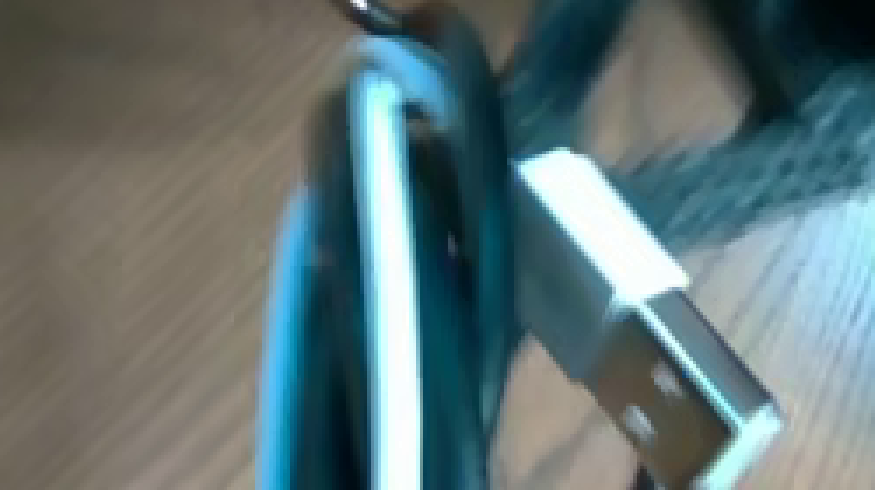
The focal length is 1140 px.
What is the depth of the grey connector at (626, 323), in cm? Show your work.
Actual size ≈ 1.7 cm
Edges: (569, 372), (684, 275)
Size in the image = √((684 − 569)² + (372 − 275)²) = 150 px
Depth = focal length × actual size / size in the image = 1140 × 1.7 / 150 = 12.9 cm
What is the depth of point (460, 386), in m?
0.09
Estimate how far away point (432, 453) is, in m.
0.08
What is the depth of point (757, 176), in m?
0.15
